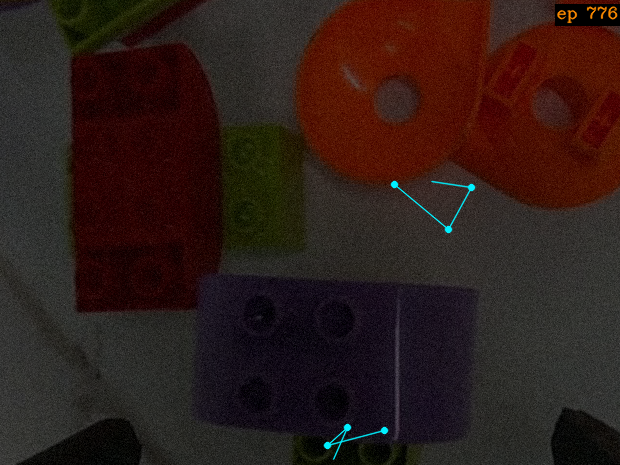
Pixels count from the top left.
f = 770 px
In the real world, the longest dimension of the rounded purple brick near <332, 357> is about 2 in.
